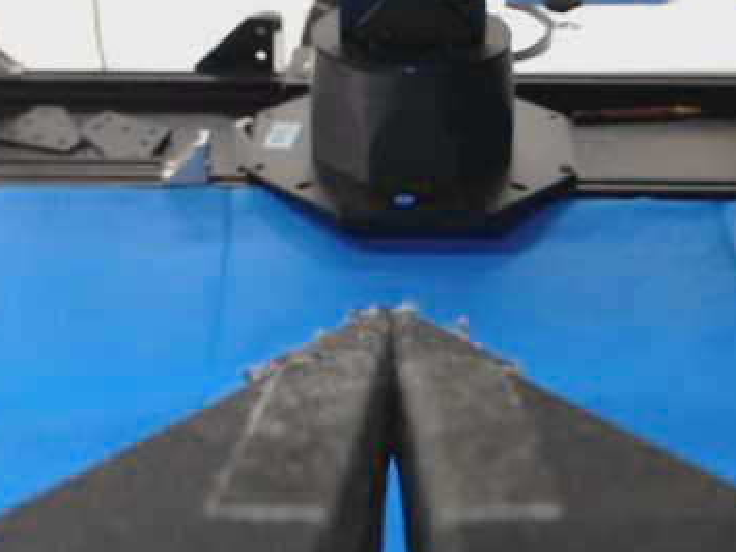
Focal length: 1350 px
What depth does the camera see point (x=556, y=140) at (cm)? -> It's about 81.4 centimeters away.
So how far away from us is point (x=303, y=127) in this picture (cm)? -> It's roughly 82.4 centimeters from the lens.
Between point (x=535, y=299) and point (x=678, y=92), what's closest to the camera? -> Going with point (x=535, y=299).
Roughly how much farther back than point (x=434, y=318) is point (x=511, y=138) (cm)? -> Looks like 10.7 centimeters.
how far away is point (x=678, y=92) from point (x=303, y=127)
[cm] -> About 26.1 centimeters, straight-line.
